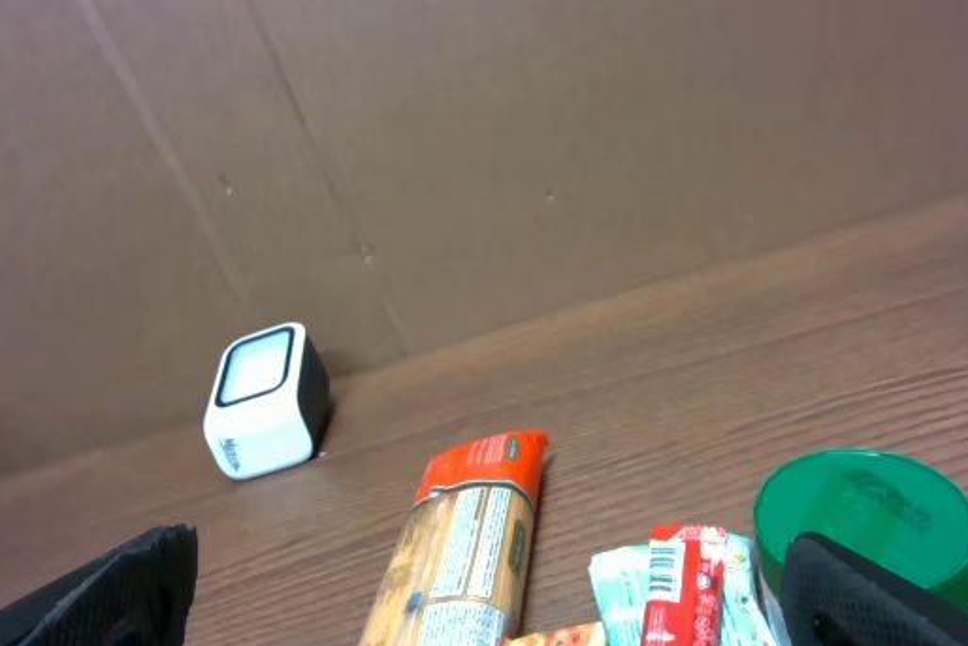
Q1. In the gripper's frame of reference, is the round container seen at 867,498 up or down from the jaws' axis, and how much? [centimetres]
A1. 6.2cm down

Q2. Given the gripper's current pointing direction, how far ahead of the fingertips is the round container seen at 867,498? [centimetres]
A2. 9.1cm

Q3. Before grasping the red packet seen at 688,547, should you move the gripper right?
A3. yes

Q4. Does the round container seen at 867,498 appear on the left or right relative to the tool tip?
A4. right

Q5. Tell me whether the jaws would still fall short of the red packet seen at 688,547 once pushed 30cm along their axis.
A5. no

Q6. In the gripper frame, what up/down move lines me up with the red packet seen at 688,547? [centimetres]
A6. 12.5cm down

